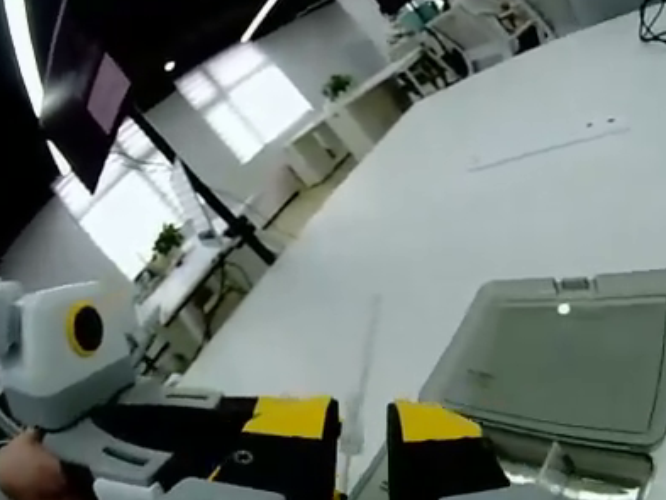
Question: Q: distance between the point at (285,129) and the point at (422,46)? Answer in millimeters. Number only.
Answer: 2525

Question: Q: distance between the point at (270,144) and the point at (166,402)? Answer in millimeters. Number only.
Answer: 5242

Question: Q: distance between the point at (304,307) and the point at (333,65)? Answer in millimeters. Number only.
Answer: 5875

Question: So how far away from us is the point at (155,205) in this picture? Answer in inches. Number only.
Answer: 171.3

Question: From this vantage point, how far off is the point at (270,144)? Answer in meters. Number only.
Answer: 5.079

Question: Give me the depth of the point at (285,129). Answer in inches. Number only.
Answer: 204.5

